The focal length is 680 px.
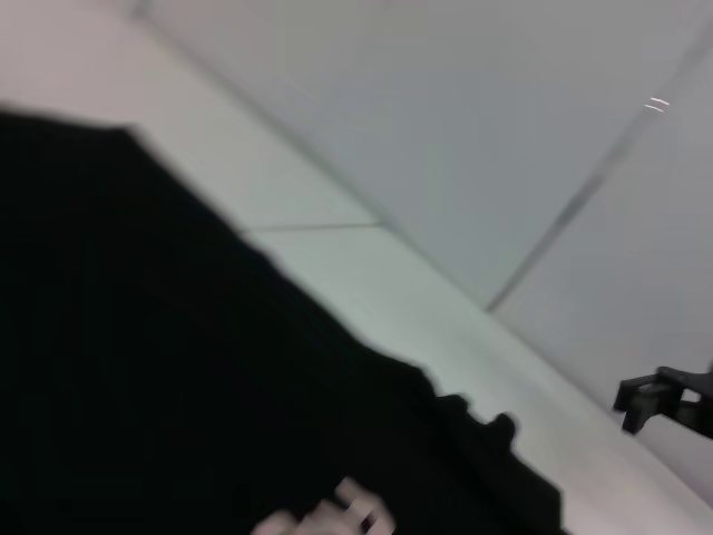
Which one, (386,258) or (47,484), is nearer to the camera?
(47,484)

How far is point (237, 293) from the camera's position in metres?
0.55

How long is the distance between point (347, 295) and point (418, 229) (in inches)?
14.06

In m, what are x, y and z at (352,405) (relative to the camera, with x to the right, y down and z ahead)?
(0.003, 0.102, 0.516)

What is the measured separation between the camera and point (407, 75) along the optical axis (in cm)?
102.3

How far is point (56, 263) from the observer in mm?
444

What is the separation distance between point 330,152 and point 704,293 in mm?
573

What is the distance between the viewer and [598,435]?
0.80 meters

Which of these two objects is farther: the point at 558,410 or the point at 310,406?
the point at 558,410

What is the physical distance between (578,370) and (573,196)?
0.759 ft

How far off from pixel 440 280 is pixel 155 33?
23.04 inches

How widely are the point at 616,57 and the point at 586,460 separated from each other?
1.614 feet

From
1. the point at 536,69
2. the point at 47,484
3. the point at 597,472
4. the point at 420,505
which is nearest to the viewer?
the point at 47,484

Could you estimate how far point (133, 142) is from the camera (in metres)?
0.67

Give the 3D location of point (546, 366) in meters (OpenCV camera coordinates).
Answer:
(0.256, 0.123, 0.884)

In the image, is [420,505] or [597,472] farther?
[597,472]

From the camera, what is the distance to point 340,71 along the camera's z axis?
1.07 meters

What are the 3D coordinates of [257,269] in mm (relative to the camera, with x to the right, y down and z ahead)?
(-81, -2, 605)

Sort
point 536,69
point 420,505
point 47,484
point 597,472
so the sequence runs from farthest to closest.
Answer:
point 536,69
point 597,472
point 420,505
point 47,484

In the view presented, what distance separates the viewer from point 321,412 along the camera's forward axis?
48.5 cm

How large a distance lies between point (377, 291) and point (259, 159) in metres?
0.25

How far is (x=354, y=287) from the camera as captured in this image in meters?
0.71

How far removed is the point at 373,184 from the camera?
1053mm
